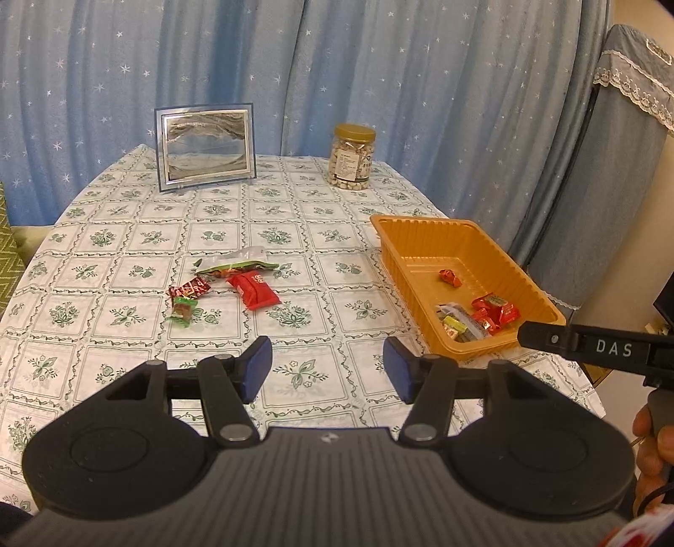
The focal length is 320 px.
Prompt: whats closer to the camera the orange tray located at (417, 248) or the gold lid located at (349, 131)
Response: orange tray

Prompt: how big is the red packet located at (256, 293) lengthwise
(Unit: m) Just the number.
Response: 0.052

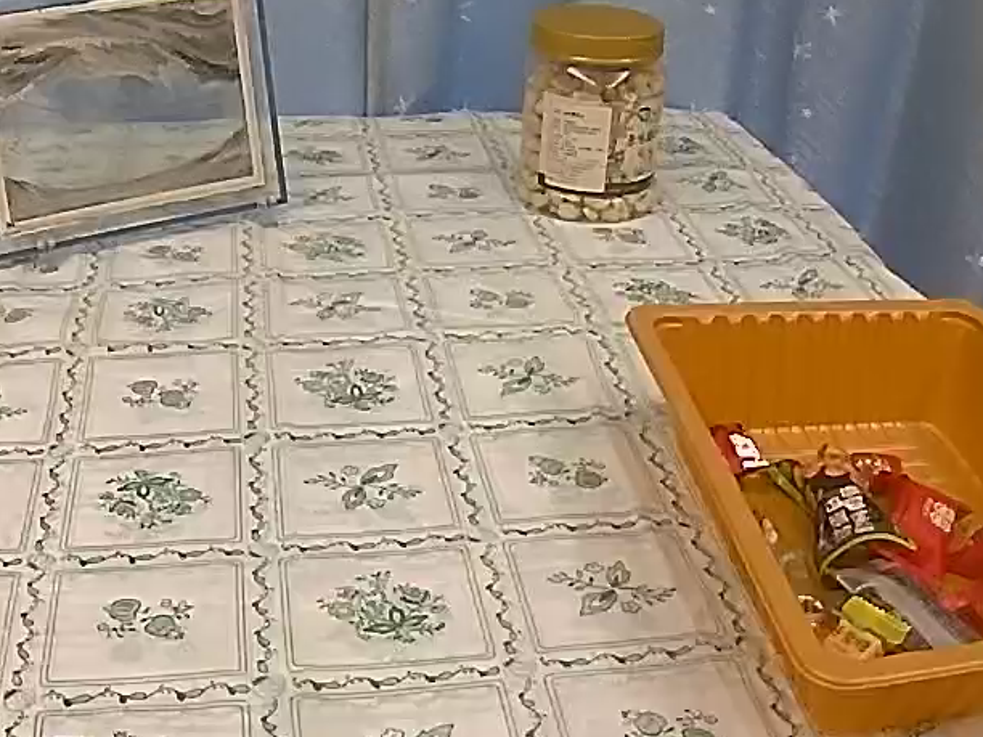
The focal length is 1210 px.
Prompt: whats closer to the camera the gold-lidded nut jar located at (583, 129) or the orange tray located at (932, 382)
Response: orange tray

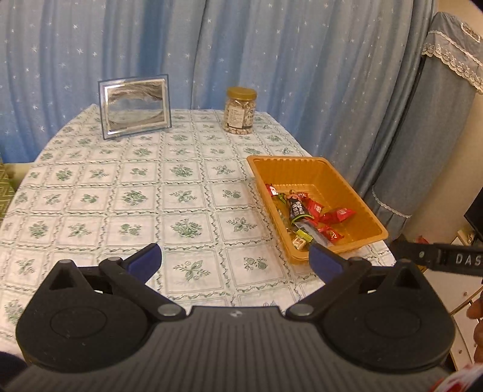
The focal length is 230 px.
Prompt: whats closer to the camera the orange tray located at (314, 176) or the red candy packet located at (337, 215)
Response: red candy packet

